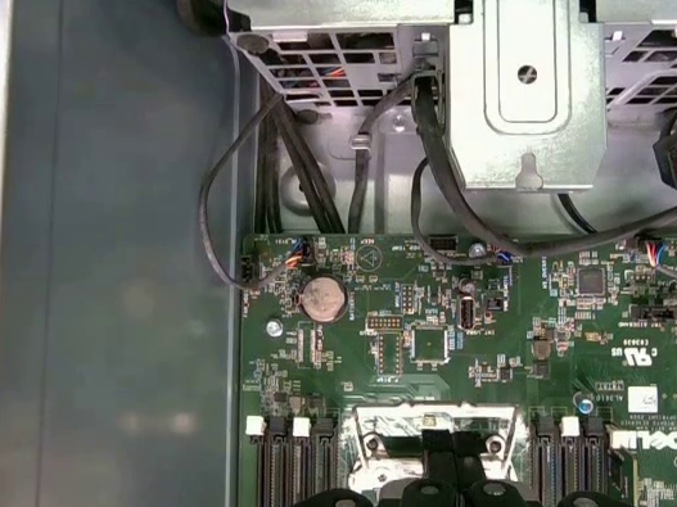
Counting sideways only, which of the metal drive cage or the round coin battery at column 325, row 298 sits farther from the left side of the frame?
the metal drive cage
Suppose a caption reads 'the metal drive cage appears on the right side of the round coin battery at column 325, row 298'. Is the caption correct?
yes
Were the photo printed and hung upside down on a wall, which of the round coin battery at column 325, row 298 or the metal drive cage would be seen nearer the floor?
the metal drive cage
